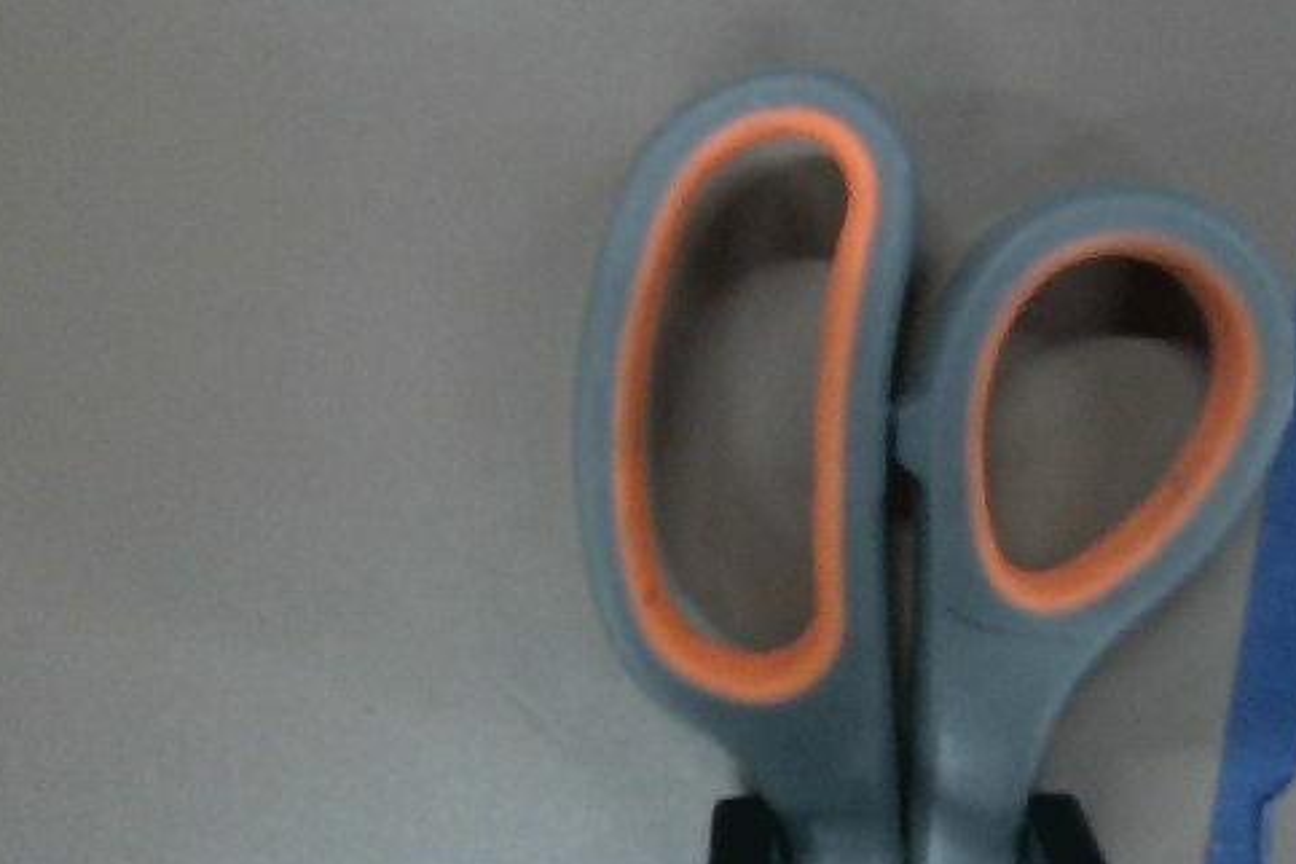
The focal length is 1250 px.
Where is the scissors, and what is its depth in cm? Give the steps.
Position in the image: (900, 827)
Opposite edges: (576, 407), (1095, 660)
Span in the image = √((1095 - 576)² + (660 - 407)²) = 577 px
True span ≈ 6.6 cm
Distance = focal length · true span / span in the image = 1250 · 6.6 / 577 = 14.3 cm
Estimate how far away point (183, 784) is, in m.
0.160
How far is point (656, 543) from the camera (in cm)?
15.4
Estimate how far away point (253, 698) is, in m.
0.158
